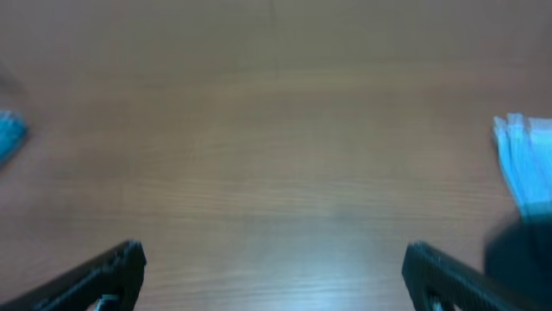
Depth order question: does the surface at <105, 166> come after the surface at <256, 64> going away from the camera? (Y/N)
N

300 mm — is the surface at <190, 256> closer than that to the camera? (Y/N)
N

Guess how far the surface at <444, 297> is from the lens. Use millimetres.
About 75 mm

Need depth of the surface at <348, 141> from the camera. Use millimetres.
About 561 mm

